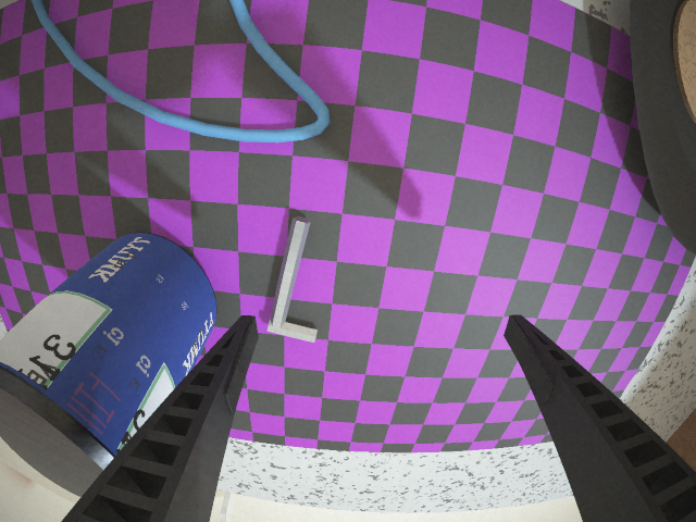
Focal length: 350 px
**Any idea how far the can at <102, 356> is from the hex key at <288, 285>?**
approximately 0.091 meters

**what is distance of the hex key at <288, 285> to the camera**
approximately 0.162 meters

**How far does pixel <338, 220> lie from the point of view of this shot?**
approximately 0.155 meters

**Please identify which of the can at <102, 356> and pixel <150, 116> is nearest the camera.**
the can at <102, 356>

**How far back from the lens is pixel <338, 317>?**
approximately 0.178 meters

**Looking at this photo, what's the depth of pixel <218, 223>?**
approximately 0.155 meters

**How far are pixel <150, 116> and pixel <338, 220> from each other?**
approximately 0.098 meters

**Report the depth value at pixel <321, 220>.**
approximately 0.155 meters

